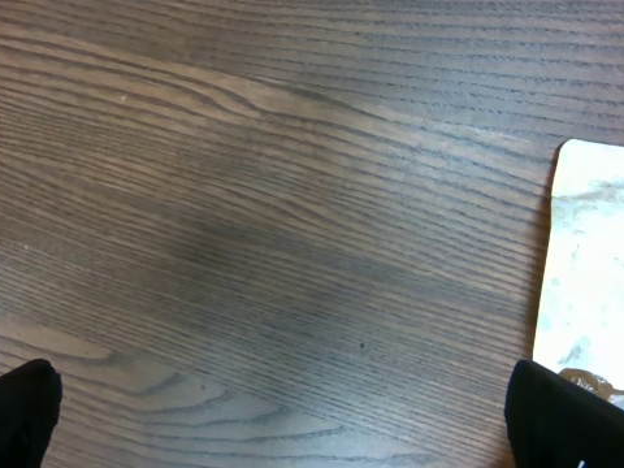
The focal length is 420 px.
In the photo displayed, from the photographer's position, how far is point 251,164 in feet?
0.70

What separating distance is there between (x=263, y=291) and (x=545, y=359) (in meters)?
0.14

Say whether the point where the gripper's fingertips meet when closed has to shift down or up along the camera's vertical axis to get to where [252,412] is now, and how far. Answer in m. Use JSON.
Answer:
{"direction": "down", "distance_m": 0.065}

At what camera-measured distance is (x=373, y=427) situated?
0.23m

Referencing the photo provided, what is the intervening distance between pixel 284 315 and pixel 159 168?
102mm

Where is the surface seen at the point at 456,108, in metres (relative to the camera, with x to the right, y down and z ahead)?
(0.067, -0.059, 0.203)

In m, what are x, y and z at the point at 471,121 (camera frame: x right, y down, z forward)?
(0.074, -0.052, 0.203)

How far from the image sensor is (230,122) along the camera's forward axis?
8.36 inches

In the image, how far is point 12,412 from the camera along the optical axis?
0.07m

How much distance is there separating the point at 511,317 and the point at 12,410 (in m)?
0.21

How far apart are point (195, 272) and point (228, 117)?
0.08 metres

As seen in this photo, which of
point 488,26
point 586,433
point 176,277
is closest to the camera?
point 586,433

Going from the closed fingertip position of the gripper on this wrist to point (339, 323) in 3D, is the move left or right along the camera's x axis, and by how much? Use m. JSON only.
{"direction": "right", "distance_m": 0.023}

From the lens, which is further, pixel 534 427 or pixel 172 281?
pixel 172 281

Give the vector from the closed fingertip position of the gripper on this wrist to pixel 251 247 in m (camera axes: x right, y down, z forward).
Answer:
(-0.023, -0.027, 0.125)

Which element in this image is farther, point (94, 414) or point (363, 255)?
point (94, 414)

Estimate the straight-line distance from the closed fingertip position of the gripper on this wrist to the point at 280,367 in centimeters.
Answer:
13.8

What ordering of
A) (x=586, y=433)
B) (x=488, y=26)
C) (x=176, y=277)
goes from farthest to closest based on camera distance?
(x=176, y=277) > (x=488, y=26) > (x=586, y=433)

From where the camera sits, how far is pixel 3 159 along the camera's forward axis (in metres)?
0.23

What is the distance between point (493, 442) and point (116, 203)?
234mm

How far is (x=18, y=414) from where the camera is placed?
0.08 m

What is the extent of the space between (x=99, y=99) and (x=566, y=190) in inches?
9.30

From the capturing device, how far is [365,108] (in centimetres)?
20.6

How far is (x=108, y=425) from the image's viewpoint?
0.24 m

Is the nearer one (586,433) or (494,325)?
(586,433)

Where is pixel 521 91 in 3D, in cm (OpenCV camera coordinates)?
(9.5, -6.5, 20.0)

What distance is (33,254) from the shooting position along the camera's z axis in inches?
9.08
